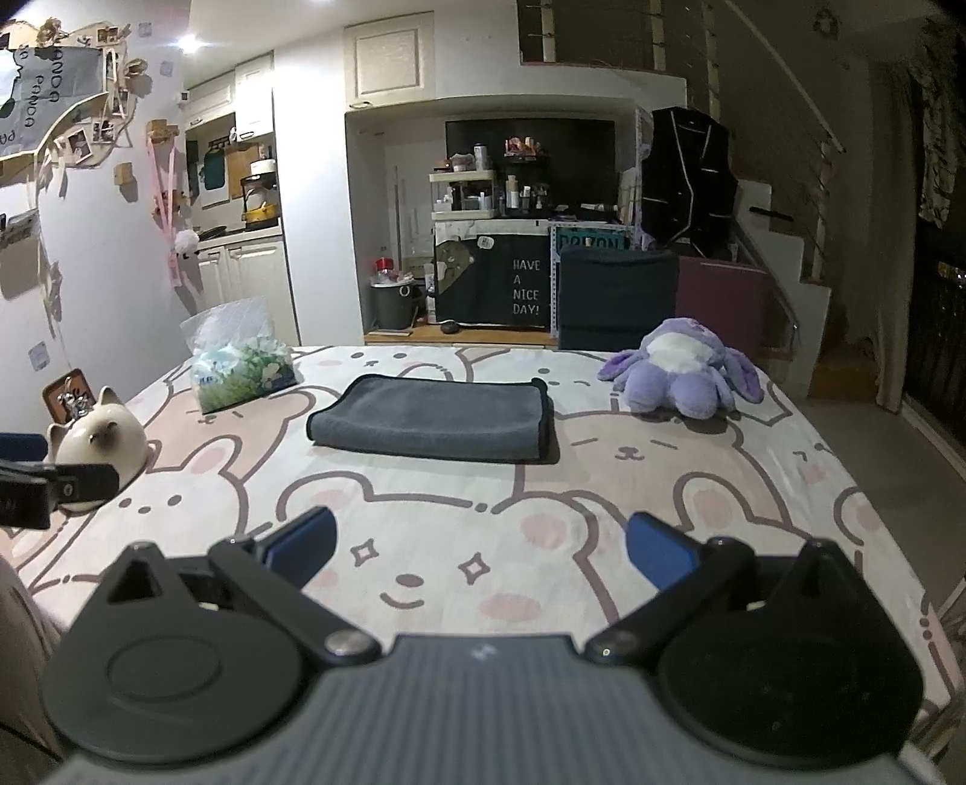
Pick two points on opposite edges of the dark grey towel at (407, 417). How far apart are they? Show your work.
Actual size ≈ 29.3 cm
Opposite edges: (310, 415), (551, 420)
Size in pixels = sqrt((551 - 310)^2 + (420 - 415)^2) = 241 px
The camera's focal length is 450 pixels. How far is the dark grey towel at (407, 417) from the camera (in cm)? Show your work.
Depth = focal length * actual size / size in pixels = 450 * 29.3 / 241 = 54.7 cm
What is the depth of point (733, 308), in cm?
173.8
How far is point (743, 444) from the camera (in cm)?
49.8
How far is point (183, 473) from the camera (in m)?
0.478
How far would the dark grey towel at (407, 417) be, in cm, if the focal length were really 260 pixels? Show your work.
Depth = focal length * actual size / size in pixels = 260 * 29.3 / 241 = 31.6 cm
